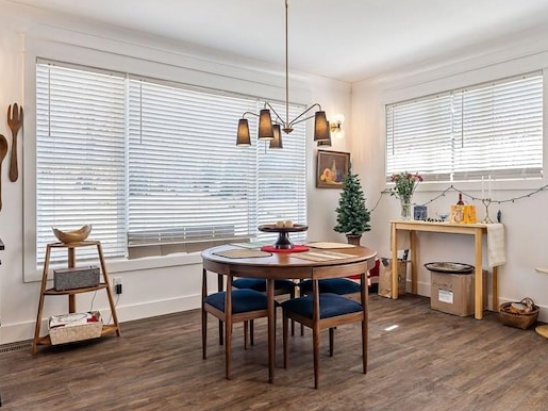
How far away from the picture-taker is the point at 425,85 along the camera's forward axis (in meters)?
4.78

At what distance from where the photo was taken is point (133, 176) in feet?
12.9

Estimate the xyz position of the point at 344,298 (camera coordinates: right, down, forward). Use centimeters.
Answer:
(47, 63, 285)

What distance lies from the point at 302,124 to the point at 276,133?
2152mm

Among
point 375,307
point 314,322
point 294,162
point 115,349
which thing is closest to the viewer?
point 314,322

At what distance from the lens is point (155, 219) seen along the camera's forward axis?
13.3 ft

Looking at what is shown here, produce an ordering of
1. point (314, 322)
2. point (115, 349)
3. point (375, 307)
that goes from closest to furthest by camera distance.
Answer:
point (314, 322) → point (115, 349) → point (375, 307)

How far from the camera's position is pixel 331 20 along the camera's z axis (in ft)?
11.9

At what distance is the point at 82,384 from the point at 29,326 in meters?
1.15

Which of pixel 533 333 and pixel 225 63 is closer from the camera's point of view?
pixel 533 333

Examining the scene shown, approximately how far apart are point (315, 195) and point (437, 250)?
157cm

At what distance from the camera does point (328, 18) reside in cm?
357

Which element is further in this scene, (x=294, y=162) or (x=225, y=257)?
(x=294, y=162)

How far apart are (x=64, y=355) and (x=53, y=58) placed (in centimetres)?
236

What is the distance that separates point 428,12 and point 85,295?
3.75 m

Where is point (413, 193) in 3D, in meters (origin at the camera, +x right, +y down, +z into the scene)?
(1.61, -0.14, 4.88)

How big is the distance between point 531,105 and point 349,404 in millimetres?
3223

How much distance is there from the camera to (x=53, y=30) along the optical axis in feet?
11.5

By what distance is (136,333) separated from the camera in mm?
3548

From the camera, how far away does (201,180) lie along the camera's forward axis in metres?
4.35

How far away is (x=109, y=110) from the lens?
380 cm

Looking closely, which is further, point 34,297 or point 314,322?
point 34,297

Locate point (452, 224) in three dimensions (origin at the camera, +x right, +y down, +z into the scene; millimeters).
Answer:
(1774, 185, 4188)
